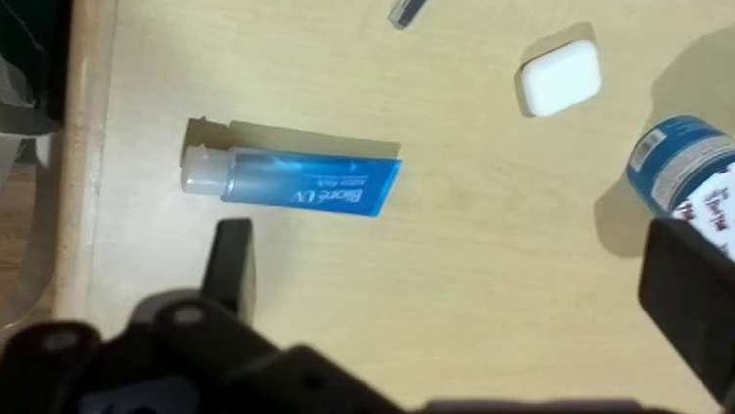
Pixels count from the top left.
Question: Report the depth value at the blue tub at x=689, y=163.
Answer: 51.6 cm

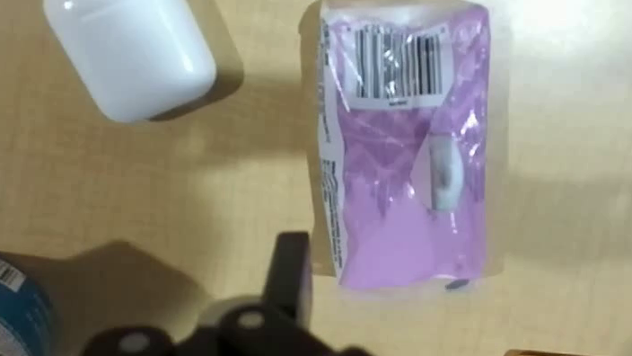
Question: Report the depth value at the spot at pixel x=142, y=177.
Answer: 26.7 cm

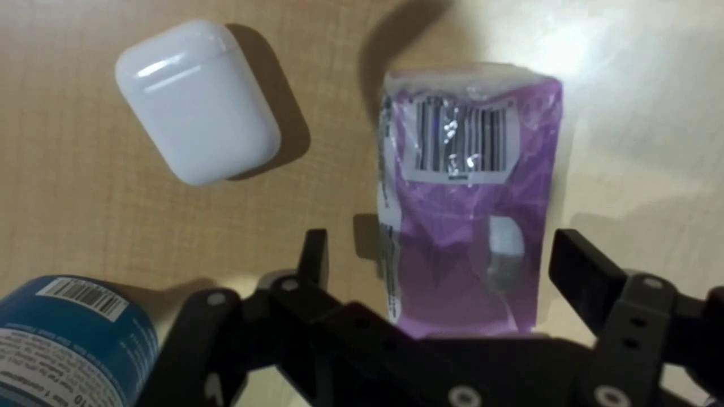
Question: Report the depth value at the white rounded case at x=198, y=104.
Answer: 14.4 cm

